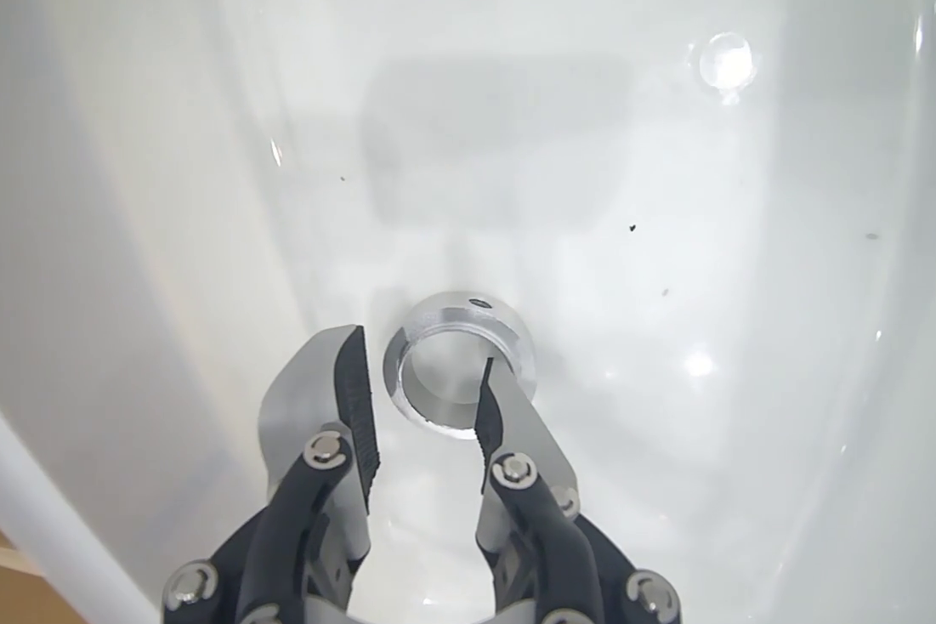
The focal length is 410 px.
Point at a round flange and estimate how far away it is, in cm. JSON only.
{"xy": [441, 347], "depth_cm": 13.8}
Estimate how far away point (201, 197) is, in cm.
13.1
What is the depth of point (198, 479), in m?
0.171
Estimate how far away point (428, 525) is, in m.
0.189
